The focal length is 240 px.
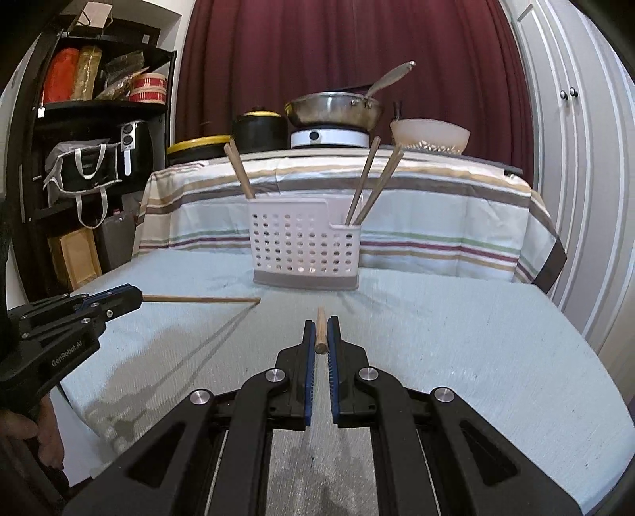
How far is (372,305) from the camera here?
34.6 centimetres

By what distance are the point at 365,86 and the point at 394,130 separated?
0.213 m

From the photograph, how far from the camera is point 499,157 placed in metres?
0.674

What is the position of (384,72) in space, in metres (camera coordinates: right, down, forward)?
(0.279, -0.845, 0.775)

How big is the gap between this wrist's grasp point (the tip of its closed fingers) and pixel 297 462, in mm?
110

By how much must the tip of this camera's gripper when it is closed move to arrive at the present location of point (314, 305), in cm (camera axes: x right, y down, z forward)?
(-0.8, 1.8, 22.0)

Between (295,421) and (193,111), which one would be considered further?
(193,111)

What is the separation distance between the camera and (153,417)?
152 millimetres

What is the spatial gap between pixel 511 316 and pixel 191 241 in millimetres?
830

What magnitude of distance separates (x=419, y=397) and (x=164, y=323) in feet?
1.113

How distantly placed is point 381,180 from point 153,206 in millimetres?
831

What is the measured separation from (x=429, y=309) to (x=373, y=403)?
0.301m

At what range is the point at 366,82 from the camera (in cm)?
81.5

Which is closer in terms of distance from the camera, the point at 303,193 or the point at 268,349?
the point at 268,349

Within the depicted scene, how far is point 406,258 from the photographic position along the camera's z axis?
1.757 ft

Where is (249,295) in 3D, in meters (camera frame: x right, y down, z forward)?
(-0.113, 0.044, 0.374)

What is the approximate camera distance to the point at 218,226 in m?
0.657

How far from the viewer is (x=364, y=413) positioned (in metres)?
0.063

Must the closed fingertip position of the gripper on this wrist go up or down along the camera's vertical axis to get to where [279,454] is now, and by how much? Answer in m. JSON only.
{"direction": "down", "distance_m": 0.106}

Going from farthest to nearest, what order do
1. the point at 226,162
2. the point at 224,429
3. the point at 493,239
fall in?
1. the point at 226,162
2. the point at 493,239
3. the point at 224,429

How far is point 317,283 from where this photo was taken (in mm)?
394

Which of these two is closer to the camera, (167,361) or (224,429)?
(224,429)

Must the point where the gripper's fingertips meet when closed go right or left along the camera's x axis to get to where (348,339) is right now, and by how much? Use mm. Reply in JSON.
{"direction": "right", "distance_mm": 33}

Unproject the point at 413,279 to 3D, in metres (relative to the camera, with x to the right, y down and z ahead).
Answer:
(0.173, 0.021, 0.426)

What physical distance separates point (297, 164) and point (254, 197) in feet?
0.785

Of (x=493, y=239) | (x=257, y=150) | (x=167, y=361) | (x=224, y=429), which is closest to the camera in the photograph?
(x=224, y=429)

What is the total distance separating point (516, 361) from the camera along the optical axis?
20.5 centimetres
